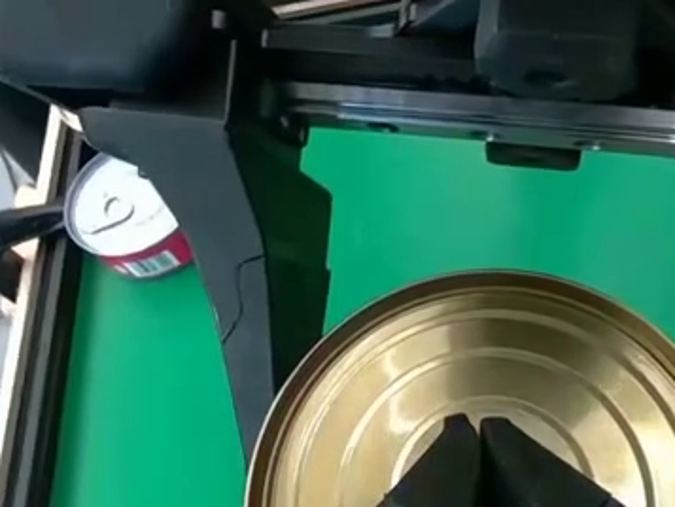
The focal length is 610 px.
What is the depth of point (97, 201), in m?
0.323
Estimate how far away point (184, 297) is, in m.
0.330
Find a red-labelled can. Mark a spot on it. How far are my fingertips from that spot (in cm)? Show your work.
Where the fingertips would meet: pixel (481, 446), depth ≈ 11.0 cm
Red-labelled can: pixel (120, 220), depth ≈ 31.8 cm
Forward = object depth - fingertip depth = 31.8 - 11.0 = 20.8 cm
Right of the fingertips ≈ -16.9 cm
Down from the fingertips ≈ -8.1 cm
Total distance = √(forward² + right² + down²) = √(20.8² + (-16.9)² + (-8.1)²) = 28.0 cm
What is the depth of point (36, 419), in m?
0.305
